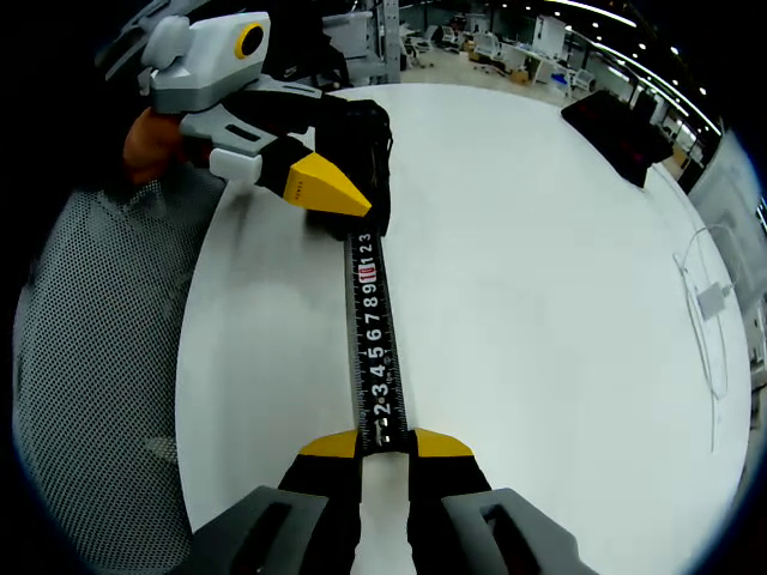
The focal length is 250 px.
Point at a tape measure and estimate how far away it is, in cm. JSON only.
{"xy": [381, 422], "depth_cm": 10.9}
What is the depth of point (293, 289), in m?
0.163
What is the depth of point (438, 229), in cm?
17.6
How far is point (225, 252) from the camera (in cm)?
18.2
